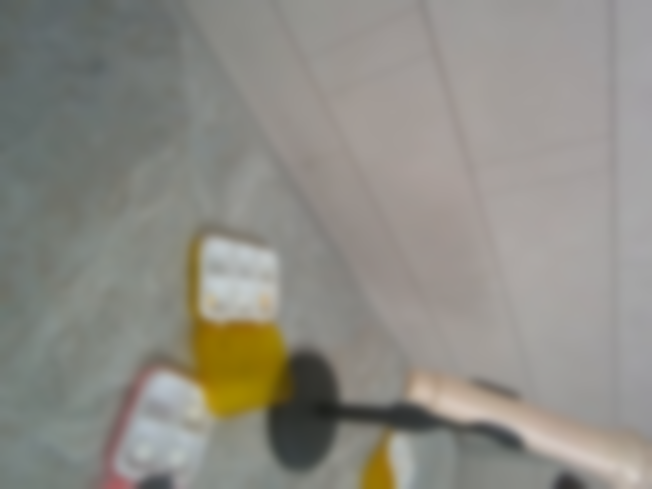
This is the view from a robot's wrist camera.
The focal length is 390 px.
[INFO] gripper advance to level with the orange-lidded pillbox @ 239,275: 23.2 cm.
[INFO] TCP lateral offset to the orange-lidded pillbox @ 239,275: Left 10.2 cm.
